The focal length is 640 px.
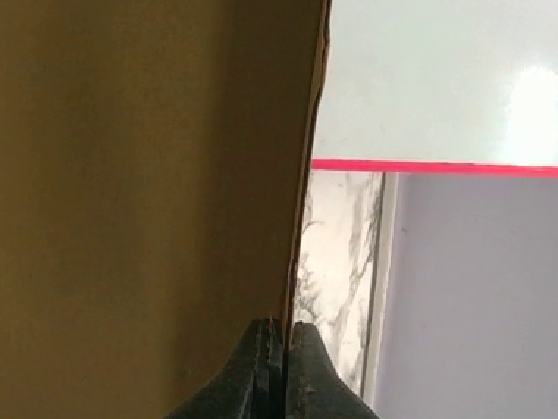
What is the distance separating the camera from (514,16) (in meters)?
0.302

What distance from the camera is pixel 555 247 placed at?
466 millimetres

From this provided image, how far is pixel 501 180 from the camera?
483mm

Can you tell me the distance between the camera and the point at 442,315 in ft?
1.823

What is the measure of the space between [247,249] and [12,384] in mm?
90

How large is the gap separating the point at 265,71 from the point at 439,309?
0.443 metres

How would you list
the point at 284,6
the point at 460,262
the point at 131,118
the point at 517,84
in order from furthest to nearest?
the point at 460,262, the point at 517,84, the point at 131,118, the point at 284,6

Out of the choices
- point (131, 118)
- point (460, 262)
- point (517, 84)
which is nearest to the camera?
point (131, 118)

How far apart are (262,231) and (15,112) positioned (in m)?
0.077

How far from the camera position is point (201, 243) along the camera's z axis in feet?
0.564

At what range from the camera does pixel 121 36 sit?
0.170 meters

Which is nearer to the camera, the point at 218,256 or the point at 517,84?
the point at 218,256

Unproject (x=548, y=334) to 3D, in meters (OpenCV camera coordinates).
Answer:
(0.214, 0.099, 0.489)

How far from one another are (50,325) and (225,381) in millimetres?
106

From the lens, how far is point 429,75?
31.4cm

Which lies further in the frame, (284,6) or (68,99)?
(68,99)

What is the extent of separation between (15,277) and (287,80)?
101 mm

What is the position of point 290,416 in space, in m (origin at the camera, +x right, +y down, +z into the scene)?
(0.002, 0.029, 0.088)

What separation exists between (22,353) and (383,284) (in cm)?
41.6

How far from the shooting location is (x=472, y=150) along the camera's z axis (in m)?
0.328

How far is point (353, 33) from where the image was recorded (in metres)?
0.309

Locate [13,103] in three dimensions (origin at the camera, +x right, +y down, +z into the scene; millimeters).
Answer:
(-72, -29, 180)
